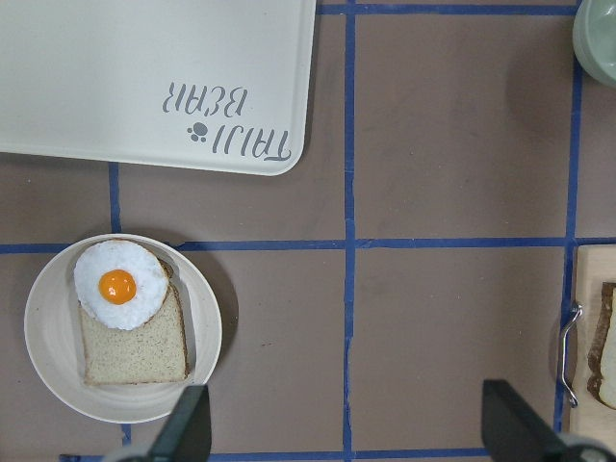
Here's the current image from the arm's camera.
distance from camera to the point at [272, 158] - 462 mm.
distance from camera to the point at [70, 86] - 449 mm.
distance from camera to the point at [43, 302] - 456 mm.
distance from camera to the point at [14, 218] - 465 mm.
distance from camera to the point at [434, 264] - 480 mm.
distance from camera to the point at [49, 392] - 487 mm.
